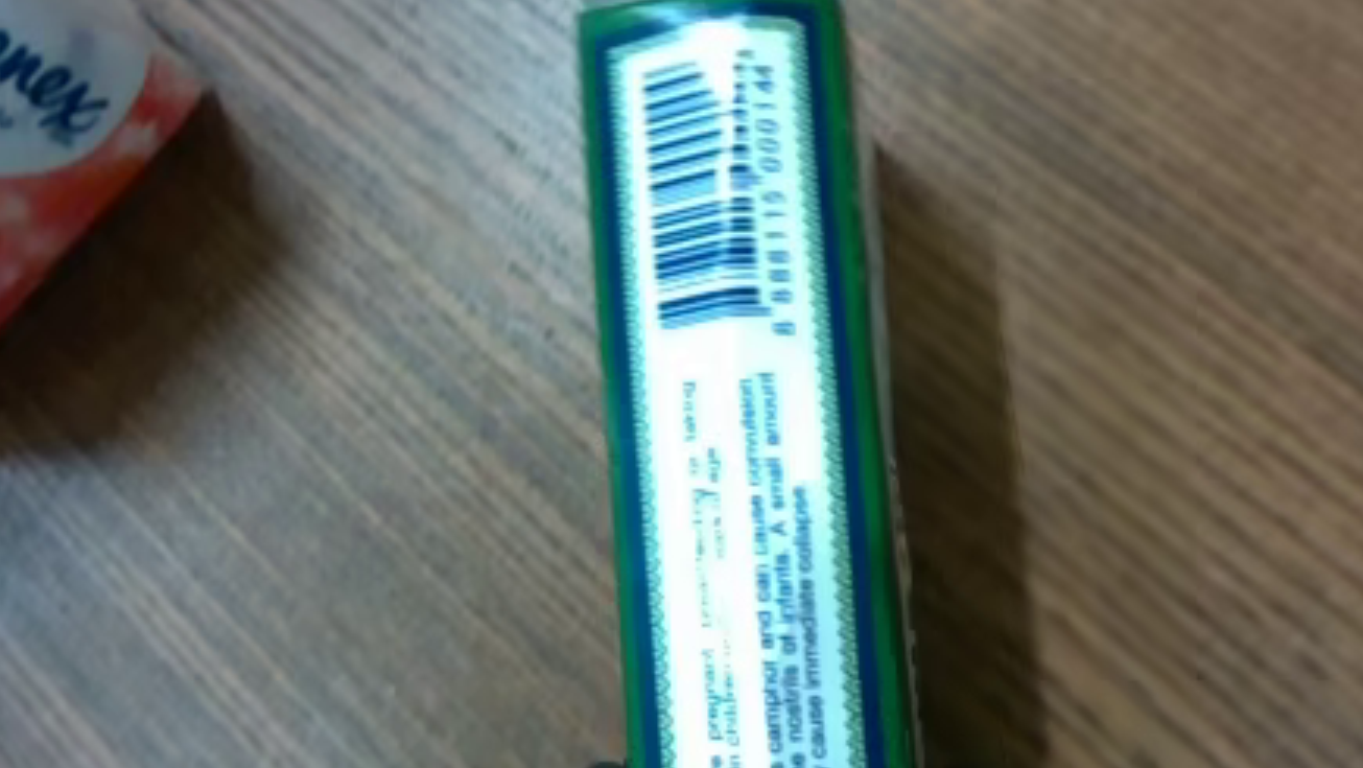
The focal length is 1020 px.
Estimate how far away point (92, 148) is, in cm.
12.9
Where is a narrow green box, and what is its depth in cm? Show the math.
Pixel: (737, 255)
Endpoints: (614, 500), (890, 480)
Size in pixels = sqrt((890 - 614)^2 + (500 - 480)^2) = 277 px
Real size ≈ 2.3 cm
Distance = focal length * real size / size in pixels = 1020 * 2.3 / 277 = 8.5 cm
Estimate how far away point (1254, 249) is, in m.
0.112
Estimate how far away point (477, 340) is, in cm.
12.9
